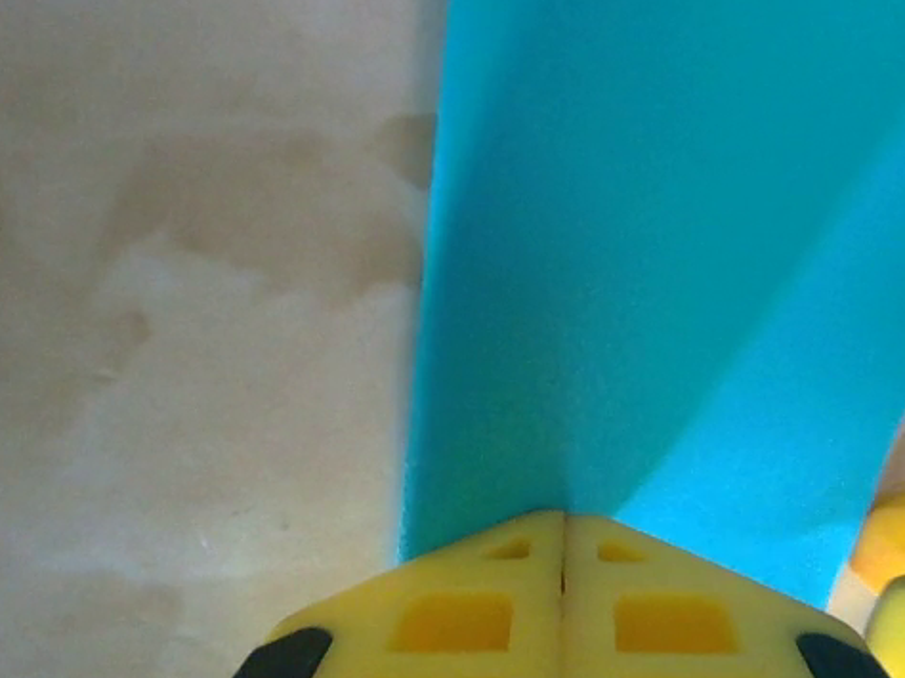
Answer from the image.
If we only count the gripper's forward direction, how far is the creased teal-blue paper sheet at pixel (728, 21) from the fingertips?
0.6 inches.
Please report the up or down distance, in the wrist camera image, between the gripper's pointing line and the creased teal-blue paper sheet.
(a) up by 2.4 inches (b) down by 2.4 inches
a
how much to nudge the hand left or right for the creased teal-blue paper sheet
Right by 0.7 inches.
